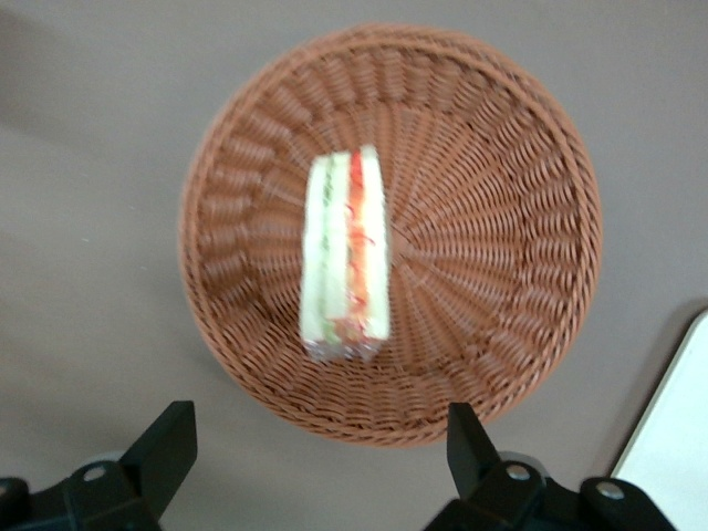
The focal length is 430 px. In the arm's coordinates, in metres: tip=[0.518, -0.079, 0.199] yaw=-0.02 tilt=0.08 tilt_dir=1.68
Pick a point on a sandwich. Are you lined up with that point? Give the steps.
Sandwich: pixel (346, 252)
Spot straight below the gripper: (334, 358)
Gap right in the image: about 0.006 m
Gap up in the image: about 0.055 m
Image right, in the arm's axes = (cos(yaw), sin(yaw)) = (cos(-0.02), sin(-0.02)) = (1.000, -0.020)
Image up, in the arm's axes = (-sin(yaw), cos(yaw)) = (0.020, 1.000)
Move = gap right * image right + gap up * image up = 0.006 * (1.000, -0.020) + 0.055 * (0.020, 1.000) = (0.007, 0.055) m
New position = tip + move = (0.518, -0.079) + (0.007, 0.055) = (0.525, -0.024) m
Length of the move = sqrt(0.007^2 + 0.055^2) = 0.055 m
Lined up (within 0.02 m)? 0.055 >= 0.02, so no
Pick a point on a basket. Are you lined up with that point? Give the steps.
Basket: pixel (520, 232)
Spot straight below the gripper: (334, 358)
Gap right in the image: about 0.140 m
Gap up in the image: about 0.065 m
Image right, in the arm's axes = (cos(yaw), sin(yaw)) = (cos(-0.02), sin(-0.02)) = (1.000, -0.020)
Image up, in the arm's axes = (-sin(yaw), cos(yaw)) = (0.020, 1.000)
Move = gap right * image right + gap up * image up = 0.140 * (1.000, -0.020) + 0.065 * (0.020, 1.000) = (0.141, 0.062) m
New position = tip + move = (0.518, -0.079) + (0.141, 0.062) = (0.659, -0.017) m
Length of the move = sqrt(0.141^2 + 0.062^2) = 0.154 m
Lined up (within 0.02 m)? 0.154 >= 0.02, so no
